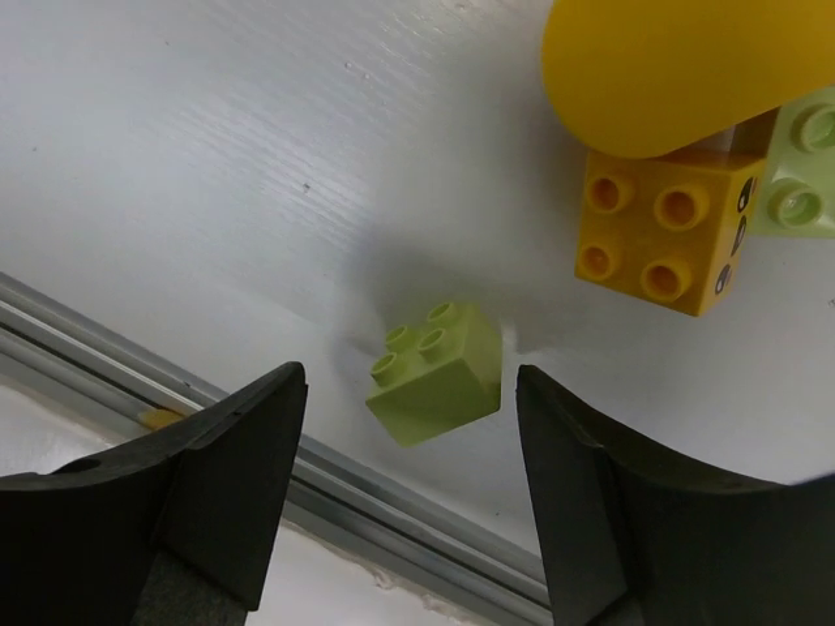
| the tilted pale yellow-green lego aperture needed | 0.04 m |
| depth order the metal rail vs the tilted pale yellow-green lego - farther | The metal rail |
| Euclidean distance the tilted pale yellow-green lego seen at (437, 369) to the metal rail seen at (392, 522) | 0.10 m |
